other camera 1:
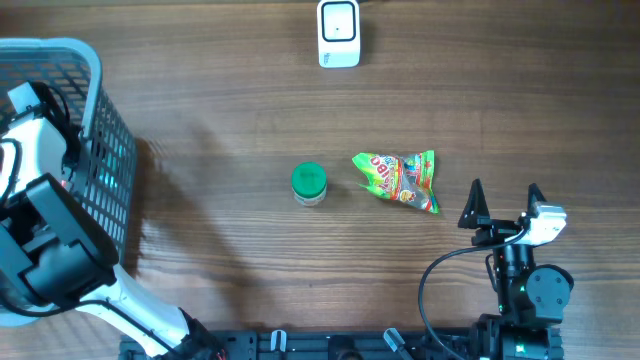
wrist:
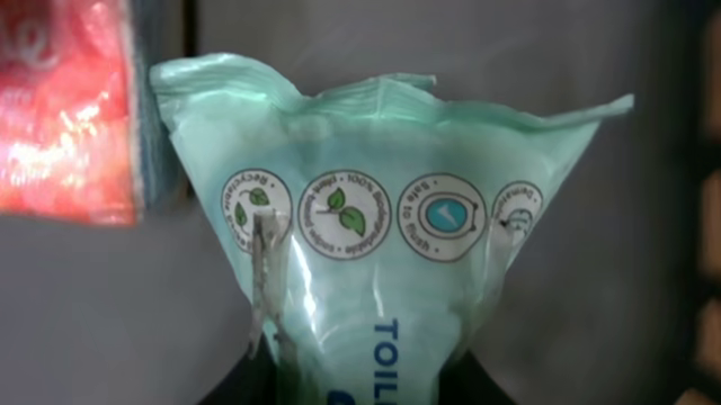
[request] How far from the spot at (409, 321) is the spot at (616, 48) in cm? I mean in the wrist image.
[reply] approx. 12 cm
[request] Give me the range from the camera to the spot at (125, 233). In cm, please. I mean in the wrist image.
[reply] approx. 12 cm
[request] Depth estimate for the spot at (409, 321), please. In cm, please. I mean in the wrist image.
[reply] approx. 7 cm
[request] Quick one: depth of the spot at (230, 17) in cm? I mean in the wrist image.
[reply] approx. 11 cm
